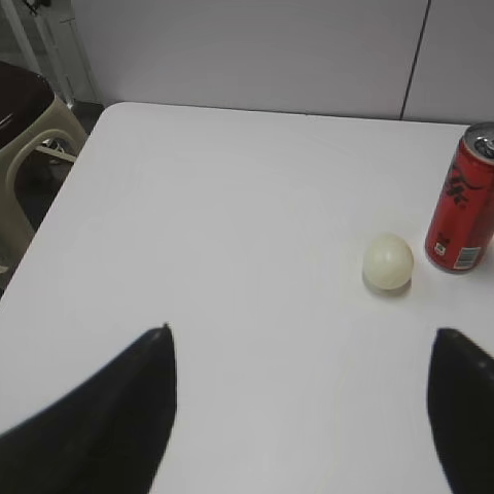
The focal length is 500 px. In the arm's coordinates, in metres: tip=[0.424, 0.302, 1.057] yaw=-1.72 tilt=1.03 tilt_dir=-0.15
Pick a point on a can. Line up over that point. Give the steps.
Can: at (493, 151)
Going straight down, the gripper lands: below the picture
Gap right in the picture ~ 0.157 m
Gap up in the picture ~ 0.246 m
Picture right, in the arm's axes = (cos(yaw), sin(yaw)) = (cos(-1.72), sin(-1.72)) = (-0.149, -0.989)
Picture up, in the arm's axes = (-sin(yaw), cos(yaw)) = (0.989, -0.149)
Move = gap right * picture right + gap up * picture up = 0.157 * (-0.149, -0.989) + 0.246 * (0.989, -0.149) = (0.220, -0.192) m
Target = tip + move = (0.424, 0.302) + (0.220, -0.192) = (0.644, 0.110) m
Distance to move = sqrt(0.220**2 + (-0.192)**2) = 0.292 m
Lined up to begin with (within 0.02 m)? 0.292 >= 0.02, so no
